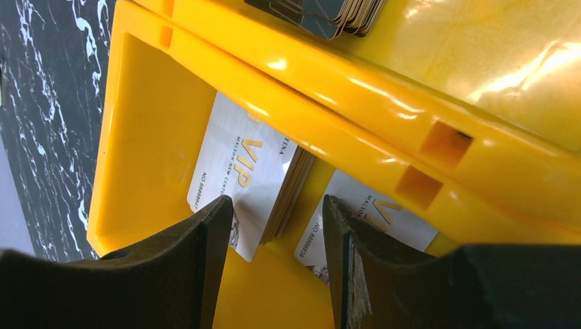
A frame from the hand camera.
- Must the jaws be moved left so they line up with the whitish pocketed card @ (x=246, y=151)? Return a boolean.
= true
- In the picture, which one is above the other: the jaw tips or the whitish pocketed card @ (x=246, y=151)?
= the whitish pocketed card @ (x=246, y=151)
